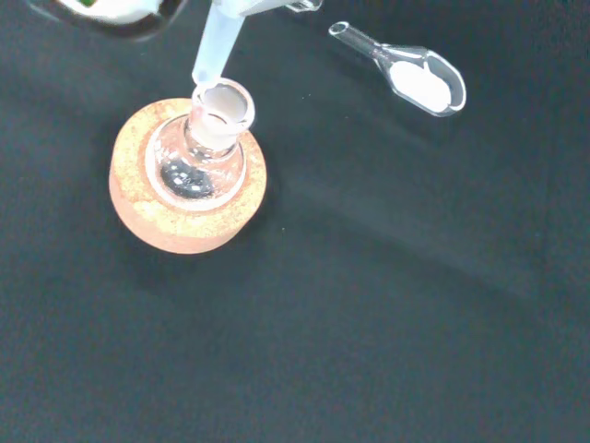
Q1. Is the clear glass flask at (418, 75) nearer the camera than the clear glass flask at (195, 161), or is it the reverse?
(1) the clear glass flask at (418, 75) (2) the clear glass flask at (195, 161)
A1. 2

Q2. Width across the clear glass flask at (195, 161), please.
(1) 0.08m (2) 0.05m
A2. 2

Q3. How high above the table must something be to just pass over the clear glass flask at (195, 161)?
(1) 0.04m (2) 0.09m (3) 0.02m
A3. 2

